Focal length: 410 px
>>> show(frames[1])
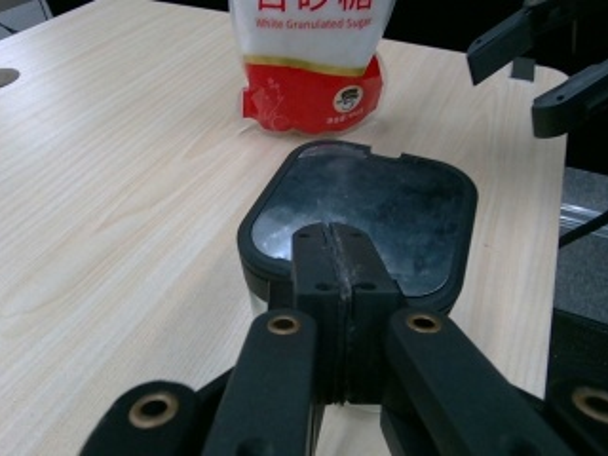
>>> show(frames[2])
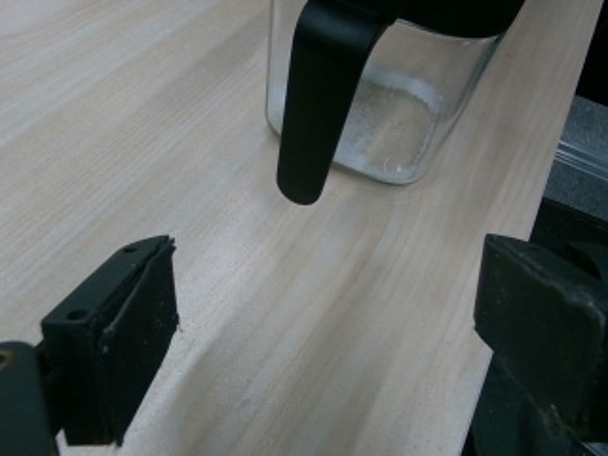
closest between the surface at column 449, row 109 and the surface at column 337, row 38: The surface at column 337, row 38
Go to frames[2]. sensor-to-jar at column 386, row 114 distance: 138 mm
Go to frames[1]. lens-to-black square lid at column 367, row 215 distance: 121 mm
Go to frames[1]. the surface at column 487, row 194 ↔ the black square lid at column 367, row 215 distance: 188 mm
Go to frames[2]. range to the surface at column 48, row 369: 62 mm
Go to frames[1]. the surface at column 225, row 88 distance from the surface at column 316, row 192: 281 mm
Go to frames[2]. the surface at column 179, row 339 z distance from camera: 124 mm
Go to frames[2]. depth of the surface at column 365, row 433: 116 mm
